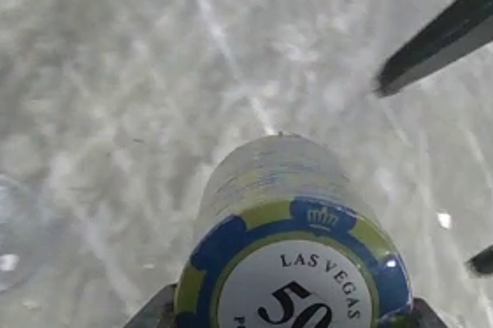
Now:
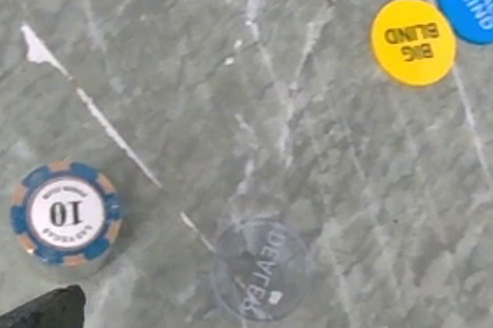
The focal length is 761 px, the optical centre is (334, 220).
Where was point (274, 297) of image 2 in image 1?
[7, 262]
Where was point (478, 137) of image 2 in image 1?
[216, 25]
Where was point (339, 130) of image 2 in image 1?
[47, 42]
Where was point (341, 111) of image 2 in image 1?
[44, 17]
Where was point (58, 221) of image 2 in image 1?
out of view
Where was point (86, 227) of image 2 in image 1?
out of view
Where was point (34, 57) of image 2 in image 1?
out of view
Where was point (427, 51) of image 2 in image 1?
out of view
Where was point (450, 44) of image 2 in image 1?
out of view
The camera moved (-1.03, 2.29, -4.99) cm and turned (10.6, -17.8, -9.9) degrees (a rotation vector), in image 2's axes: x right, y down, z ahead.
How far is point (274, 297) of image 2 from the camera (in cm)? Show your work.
Same point in image 1: (7, 262)
Lens distortion: small
With the camera's turn undone = (7, 262) rotated by (-10.6, 17.8, 9.9) degrees = (243, 363)
Disparity in y = 363 - 297 = 66 px
Pixels from centre = 363 - 220 = 143 px
Depth = (focal length * move down - pixels from centre * move ahead) / disparity = (761 * 2.29 - 143 * (-4.99)) / 66 = (1742.69 - (-713.57)) / 66 = 2456.26 / 66 = 37.2 cm
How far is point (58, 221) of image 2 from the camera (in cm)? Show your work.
Same point in image 1: out of view, so can't triangulate
Depth by eye ≈ 28.5 cm
